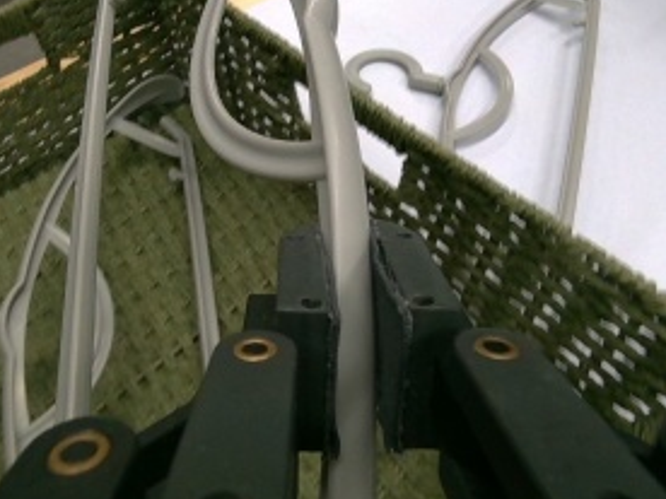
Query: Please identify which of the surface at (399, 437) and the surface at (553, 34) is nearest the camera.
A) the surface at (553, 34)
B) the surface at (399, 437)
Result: B
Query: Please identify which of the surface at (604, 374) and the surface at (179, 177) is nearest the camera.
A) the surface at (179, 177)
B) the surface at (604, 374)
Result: B
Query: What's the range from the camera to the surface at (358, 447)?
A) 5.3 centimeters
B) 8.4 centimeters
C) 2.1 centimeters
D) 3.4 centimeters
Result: B
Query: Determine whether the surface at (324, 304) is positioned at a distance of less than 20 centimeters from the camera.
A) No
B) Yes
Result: B
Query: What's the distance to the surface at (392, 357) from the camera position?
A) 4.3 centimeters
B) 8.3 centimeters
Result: B
